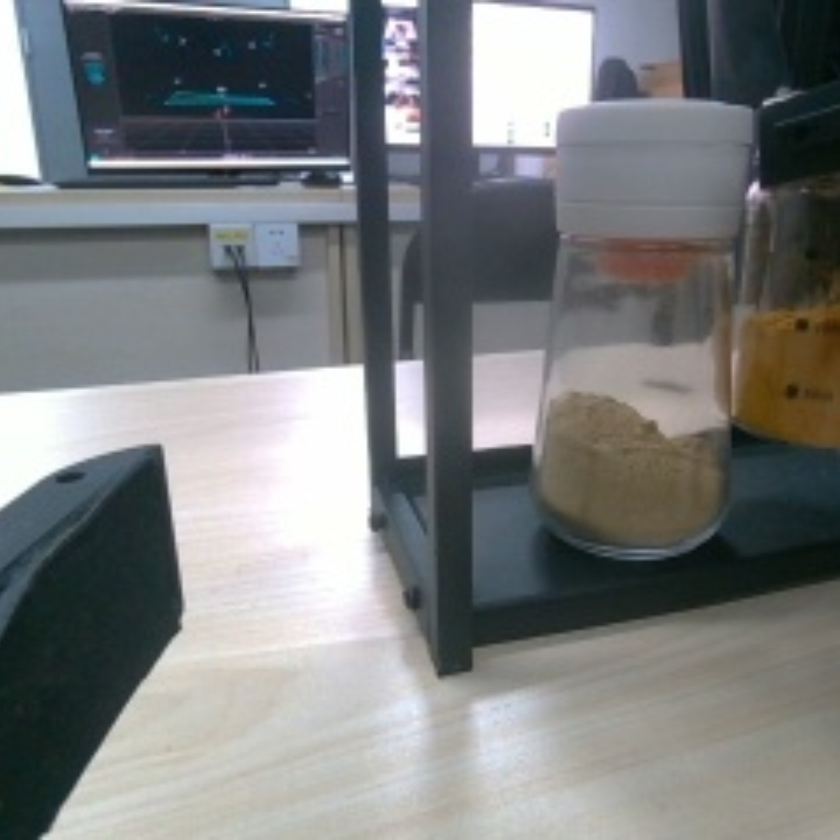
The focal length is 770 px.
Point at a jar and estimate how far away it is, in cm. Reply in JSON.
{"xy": [652, 152], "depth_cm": 25.3}
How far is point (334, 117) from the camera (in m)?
1.870
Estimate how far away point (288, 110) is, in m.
1.827
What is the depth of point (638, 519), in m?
0.296
